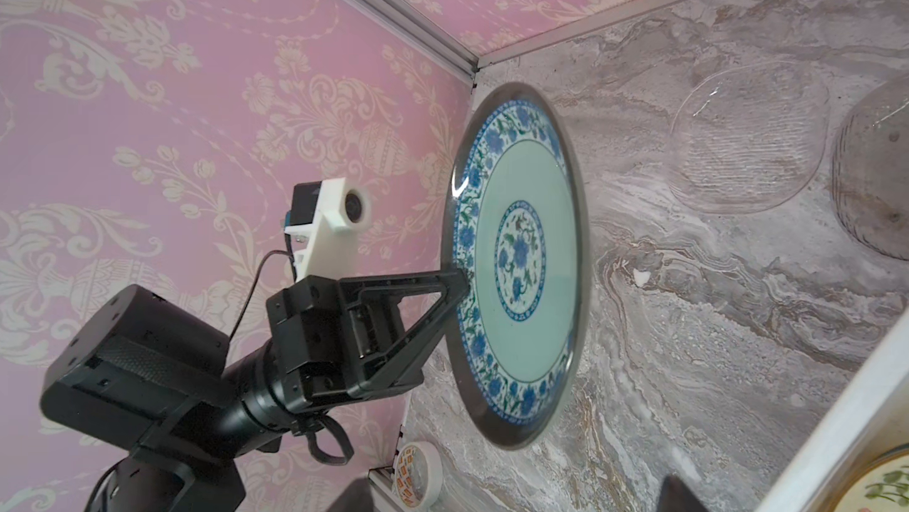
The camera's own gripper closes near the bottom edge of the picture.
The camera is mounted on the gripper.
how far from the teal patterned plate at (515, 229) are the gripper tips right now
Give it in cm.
13.9

